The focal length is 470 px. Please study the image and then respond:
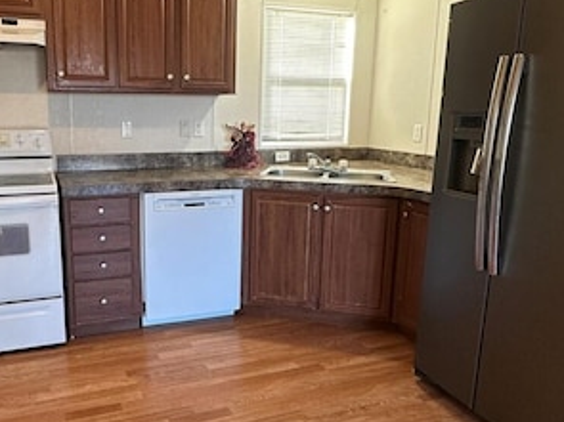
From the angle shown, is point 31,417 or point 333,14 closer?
point 31,417

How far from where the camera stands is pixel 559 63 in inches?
70.2

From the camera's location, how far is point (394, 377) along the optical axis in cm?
260

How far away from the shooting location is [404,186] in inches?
113

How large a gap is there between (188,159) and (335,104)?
1275mm

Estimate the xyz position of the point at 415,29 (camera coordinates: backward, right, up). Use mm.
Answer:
(-3446, 882, 1267)

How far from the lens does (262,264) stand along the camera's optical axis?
310 cm

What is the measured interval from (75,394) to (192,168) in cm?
169

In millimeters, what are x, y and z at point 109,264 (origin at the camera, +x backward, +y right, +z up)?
(-2699, -1041, -315)

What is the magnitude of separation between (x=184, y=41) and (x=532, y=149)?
2.00m

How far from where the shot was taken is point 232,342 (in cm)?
282

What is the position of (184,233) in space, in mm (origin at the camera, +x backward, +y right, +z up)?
(-2858, -624, -137)

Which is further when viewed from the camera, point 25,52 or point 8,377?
point 25,52

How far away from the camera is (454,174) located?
2.26 metres

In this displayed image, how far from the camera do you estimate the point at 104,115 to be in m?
3.04

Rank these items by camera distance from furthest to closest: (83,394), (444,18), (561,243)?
(444,18) → (83,394) → (561,243)

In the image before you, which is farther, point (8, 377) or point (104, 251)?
point (104, 251)

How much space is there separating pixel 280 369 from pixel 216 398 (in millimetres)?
430

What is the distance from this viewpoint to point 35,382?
7.36 feet

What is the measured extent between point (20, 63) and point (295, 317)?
94.7 inches

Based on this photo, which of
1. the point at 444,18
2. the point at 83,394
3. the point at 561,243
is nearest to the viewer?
the point at 561,243

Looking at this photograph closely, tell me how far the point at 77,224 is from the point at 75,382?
0.85 metres

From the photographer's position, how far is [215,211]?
292 cm
